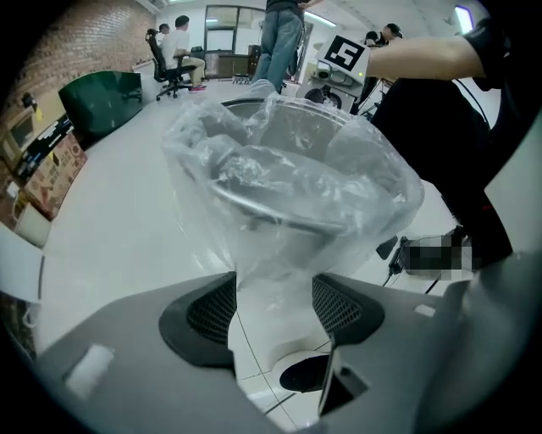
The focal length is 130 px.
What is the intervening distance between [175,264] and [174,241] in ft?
0.232

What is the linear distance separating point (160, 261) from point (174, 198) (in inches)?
8.55

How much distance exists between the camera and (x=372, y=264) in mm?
368

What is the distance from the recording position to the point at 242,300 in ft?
0.889

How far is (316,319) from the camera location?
0.861 ft

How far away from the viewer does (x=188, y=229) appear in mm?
337

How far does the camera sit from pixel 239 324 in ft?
0.787

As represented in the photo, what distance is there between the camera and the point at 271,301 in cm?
27.9

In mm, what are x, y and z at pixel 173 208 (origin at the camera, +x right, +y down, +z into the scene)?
(-334, -18, 365)

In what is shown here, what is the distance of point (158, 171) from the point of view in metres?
0.438

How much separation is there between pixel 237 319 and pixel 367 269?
42.7 cm

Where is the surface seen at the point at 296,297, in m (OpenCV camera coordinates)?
(0.061, 0.214, 0.290)

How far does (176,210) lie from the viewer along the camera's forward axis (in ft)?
1.186

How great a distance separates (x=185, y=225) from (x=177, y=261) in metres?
0.107

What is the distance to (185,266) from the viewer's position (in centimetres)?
28.5

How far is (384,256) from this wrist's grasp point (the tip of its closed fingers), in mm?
509

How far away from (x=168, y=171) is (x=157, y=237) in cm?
30.5

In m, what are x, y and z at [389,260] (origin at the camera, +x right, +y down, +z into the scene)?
(0.450, 0.184, 0.378)

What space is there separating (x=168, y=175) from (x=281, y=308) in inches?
24.39
